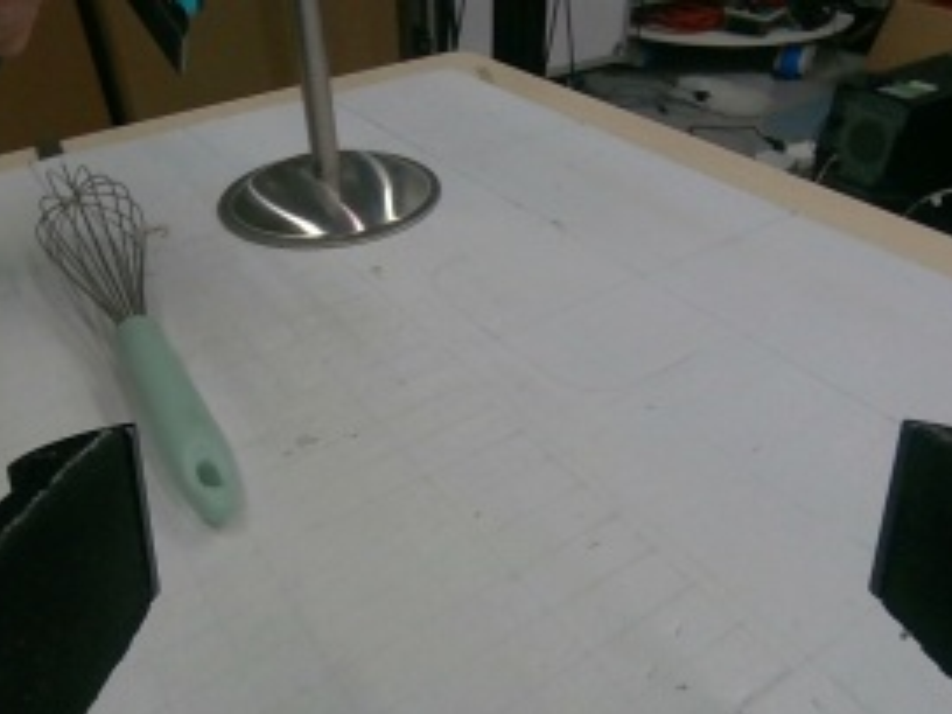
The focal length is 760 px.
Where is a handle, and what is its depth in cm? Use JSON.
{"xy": [190, 442], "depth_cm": 29.6}
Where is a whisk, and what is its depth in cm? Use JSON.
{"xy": [92, 222], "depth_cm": 49.7}
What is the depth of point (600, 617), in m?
0.250
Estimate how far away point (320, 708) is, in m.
0.230
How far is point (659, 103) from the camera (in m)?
2.418
